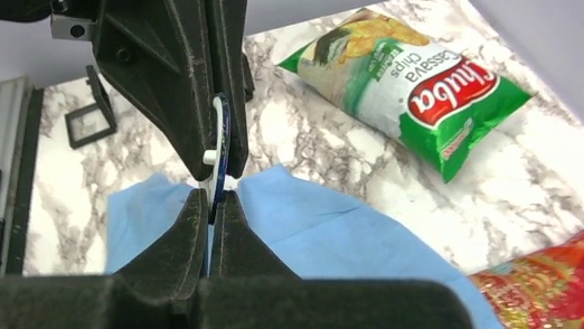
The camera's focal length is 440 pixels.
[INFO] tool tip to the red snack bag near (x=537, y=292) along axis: 6.6 cm
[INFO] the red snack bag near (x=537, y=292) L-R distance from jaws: right by 28.0 cm
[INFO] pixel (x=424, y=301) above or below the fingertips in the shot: below
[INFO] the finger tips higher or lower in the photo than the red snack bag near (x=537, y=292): higher
